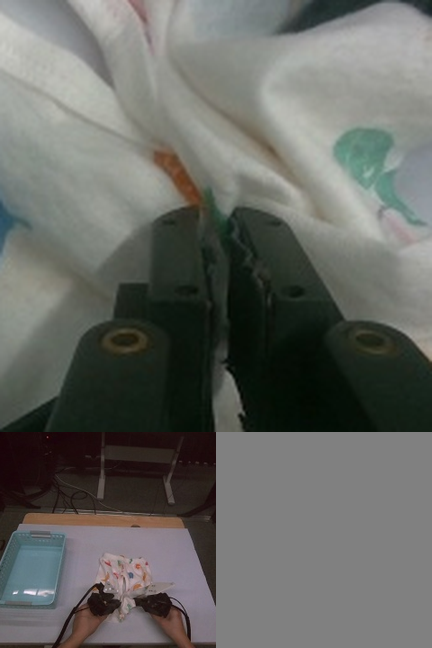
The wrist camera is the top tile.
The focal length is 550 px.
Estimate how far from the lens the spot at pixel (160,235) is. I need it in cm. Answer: 9.0 centimetres
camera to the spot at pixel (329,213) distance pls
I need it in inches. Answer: 4.2 inches
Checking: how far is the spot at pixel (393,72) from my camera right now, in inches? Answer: 4.1 inches
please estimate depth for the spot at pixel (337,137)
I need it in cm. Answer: 10.9 centimetres
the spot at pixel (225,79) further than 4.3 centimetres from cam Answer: yes
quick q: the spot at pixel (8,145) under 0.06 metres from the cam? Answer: no
